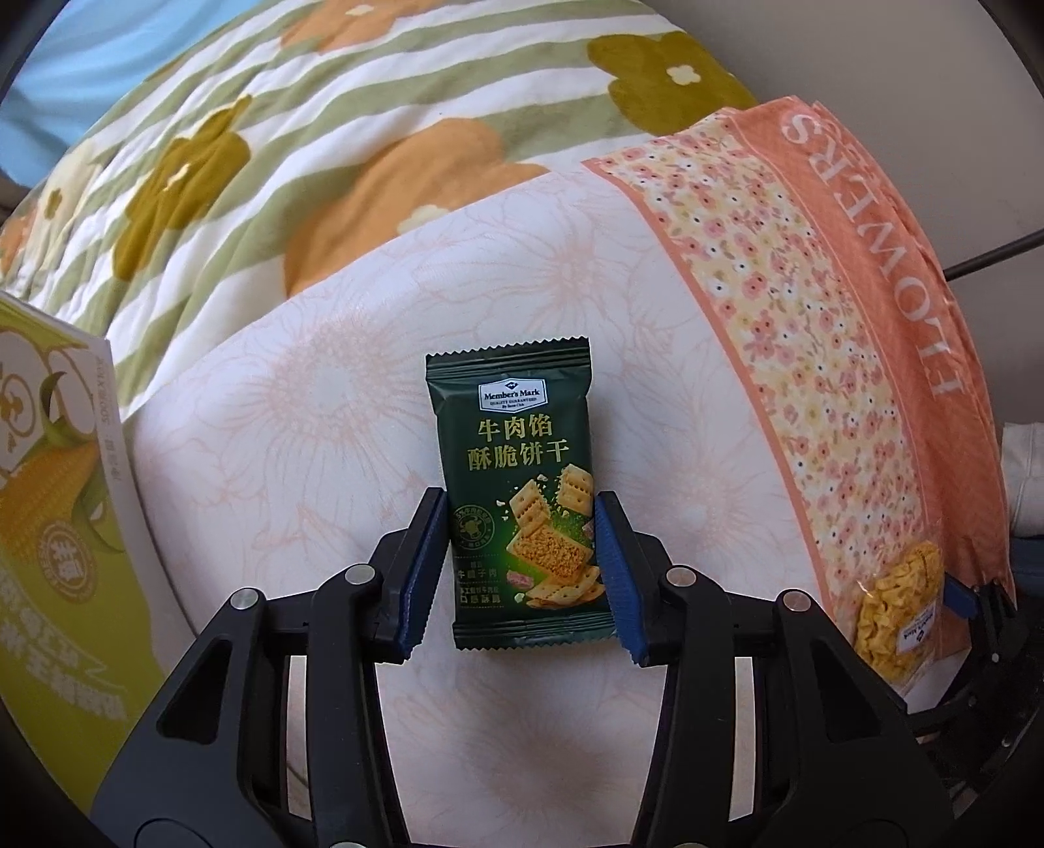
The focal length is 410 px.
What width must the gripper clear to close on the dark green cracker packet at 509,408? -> about 42 mm
